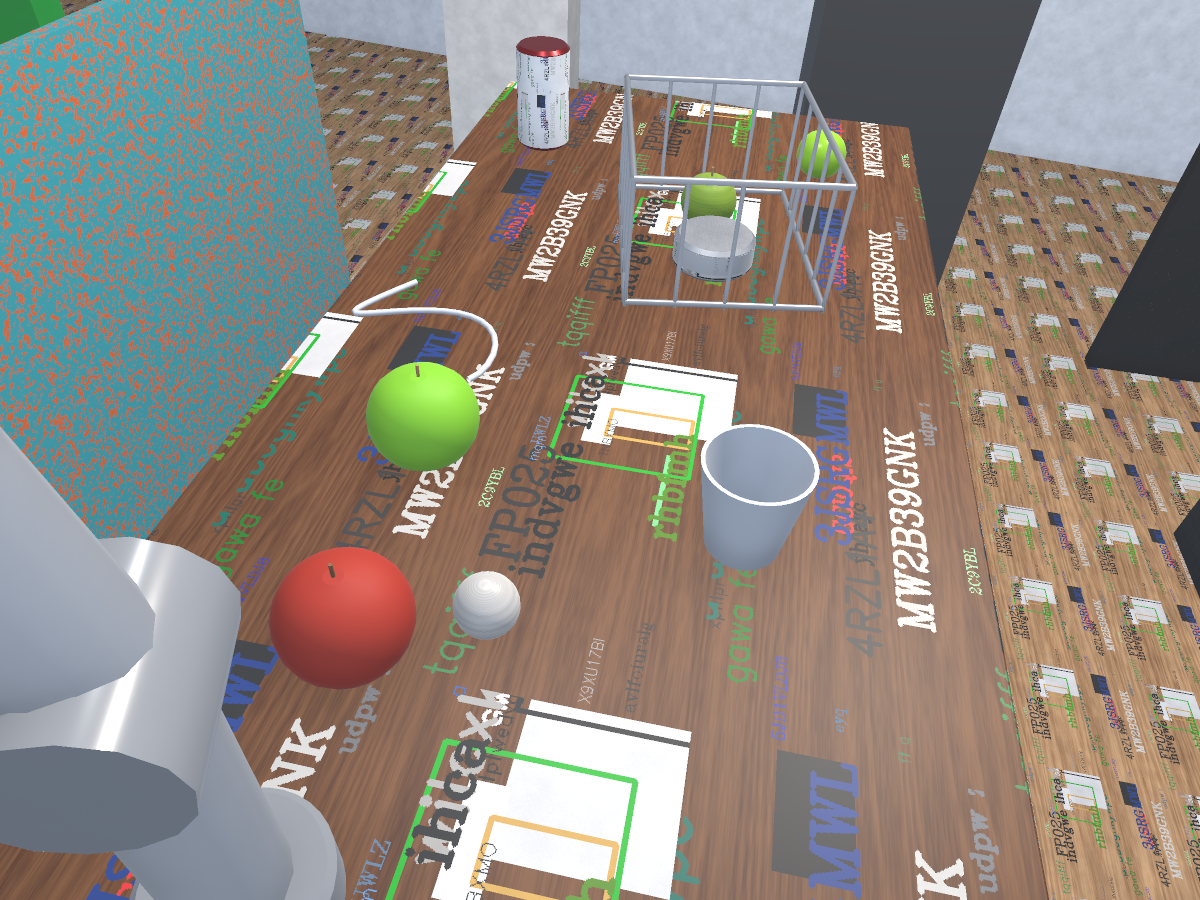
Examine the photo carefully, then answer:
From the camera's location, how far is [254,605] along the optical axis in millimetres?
553

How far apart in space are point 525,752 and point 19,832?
0.878 feet

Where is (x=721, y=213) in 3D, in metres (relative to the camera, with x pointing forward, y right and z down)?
(0.925, 0.133, -0.260)

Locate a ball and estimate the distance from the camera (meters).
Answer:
(486,605), 0.514 meters

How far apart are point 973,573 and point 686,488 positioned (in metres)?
0.213

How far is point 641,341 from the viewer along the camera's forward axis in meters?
0.790

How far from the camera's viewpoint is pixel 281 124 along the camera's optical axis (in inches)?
50.06

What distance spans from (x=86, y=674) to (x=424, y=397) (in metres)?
0.371

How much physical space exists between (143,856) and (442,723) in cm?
20.1

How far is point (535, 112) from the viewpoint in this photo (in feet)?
3.461

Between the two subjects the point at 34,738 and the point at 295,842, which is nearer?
the point at 34,738

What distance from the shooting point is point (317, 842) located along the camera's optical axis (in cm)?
41.1

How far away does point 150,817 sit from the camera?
269mm

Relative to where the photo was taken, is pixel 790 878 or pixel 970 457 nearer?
pixel 790 878

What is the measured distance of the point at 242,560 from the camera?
580 millimetres

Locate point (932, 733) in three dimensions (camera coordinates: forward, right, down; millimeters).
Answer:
(506, 200, 170)

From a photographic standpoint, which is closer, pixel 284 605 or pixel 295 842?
pixel 295 842

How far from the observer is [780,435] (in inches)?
22.96
